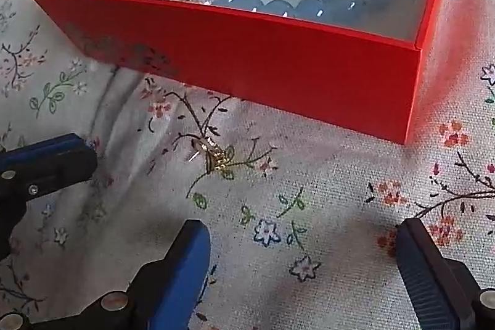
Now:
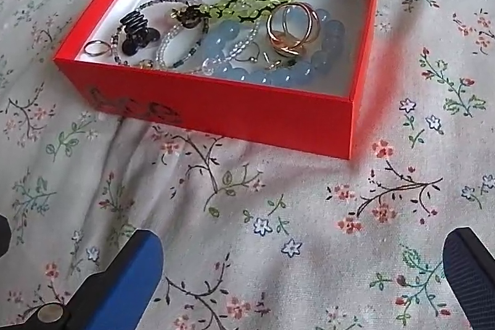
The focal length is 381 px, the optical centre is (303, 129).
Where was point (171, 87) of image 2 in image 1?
[159, 22]
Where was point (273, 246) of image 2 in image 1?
[278, 262]
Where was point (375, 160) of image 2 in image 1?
[442, 149]
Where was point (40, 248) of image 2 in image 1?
hidden
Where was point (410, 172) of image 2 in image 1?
[490, 172]
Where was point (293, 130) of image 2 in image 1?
[323, 93]
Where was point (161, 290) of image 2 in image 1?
hidden
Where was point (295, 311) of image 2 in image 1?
out of view
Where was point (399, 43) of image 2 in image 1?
out of view
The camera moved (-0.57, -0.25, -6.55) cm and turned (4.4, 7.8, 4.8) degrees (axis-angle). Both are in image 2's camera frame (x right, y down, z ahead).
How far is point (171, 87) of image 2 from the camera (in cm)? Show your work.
Same point in image 1: (159, 22)
Lens distortion: too large to triangulate
Estimated depth: about 18.2 cm
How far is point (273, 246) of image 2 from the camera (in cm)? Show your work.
Same point in image 1: (278, 262)
Lens distortion: too large to triangulate
Estimated depth: about 18.3 cm
